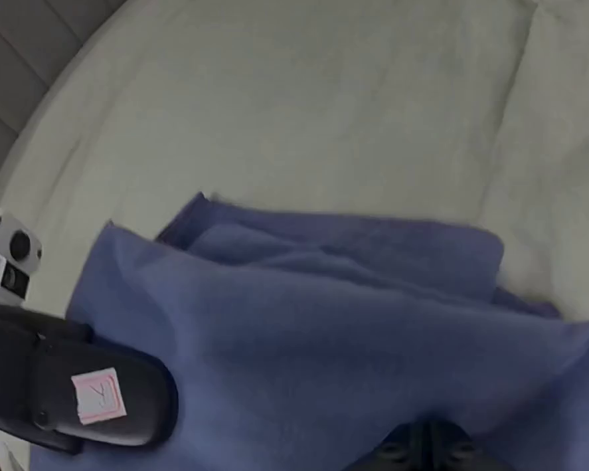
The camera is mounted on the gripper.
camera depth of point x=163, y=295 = 19 centimeters.
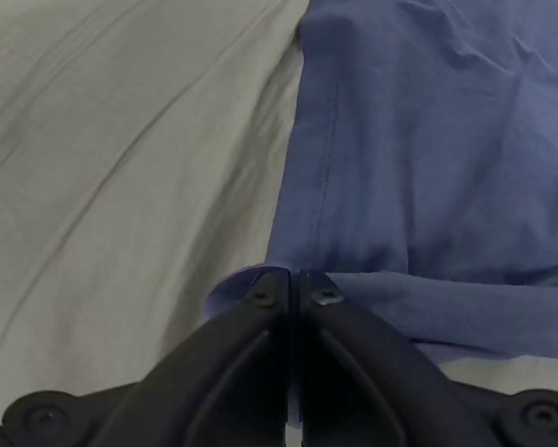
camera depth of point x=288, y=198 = 15 centimeters.
